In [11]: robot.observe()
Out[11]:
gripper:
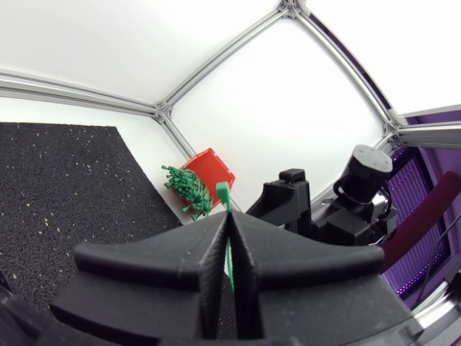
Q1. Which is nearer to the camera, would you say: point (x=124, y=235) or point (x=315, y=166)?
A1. point (x=124, y=235)

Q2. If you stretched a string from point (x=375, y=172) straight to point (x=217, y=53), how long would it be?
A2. ~31.7 in

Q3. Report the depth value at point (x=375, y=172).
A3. ~7.9 in

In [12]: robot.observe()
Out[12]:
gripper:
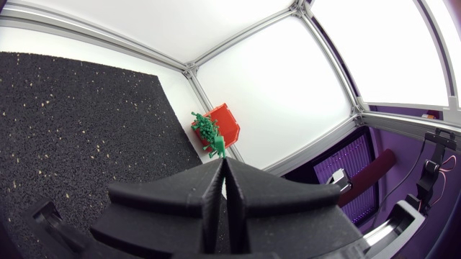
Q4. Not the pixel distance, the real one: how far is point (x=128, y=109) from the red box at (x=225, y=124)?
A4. ~19.7 in

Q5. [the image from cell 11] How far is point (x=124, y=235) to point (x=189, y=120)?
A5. ~25.2 in

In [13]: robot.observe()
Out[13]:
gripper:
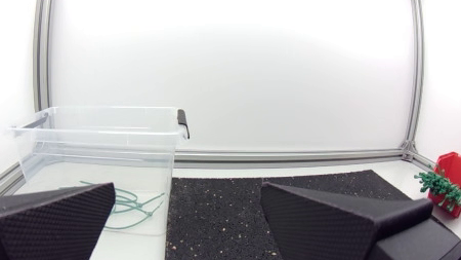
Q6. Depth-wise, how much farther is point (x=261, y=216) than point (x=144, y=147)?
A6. ~5.1 in

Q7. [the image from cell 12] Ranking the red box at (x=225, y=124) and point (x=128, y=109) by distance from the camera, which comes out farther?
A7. the red box at (x=225, y=124)

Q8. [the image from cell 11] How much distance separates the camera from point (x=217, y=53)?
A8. ~31.5 in

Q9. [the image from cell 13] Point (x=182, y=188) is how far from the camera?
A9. ~18.1 in

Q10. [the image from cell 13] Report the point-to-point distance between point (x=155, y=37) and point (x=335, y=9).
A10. ~22.1 in

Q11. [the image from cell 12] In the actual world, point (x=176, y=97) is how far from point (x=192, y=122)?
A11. ~4.5 in

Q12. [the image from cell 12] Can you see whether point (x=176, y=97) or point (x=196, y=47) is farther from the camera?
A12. point (x=196, y=47)

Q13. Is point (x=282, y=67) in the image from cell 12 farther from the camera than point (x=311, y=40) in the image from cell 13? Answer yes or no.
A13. yes

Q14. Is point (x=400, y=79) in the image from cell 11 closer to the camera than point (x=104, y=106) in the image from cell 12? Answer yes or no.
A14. no

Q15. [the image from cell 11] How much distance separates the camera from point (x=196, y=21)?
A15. ~21.6 in

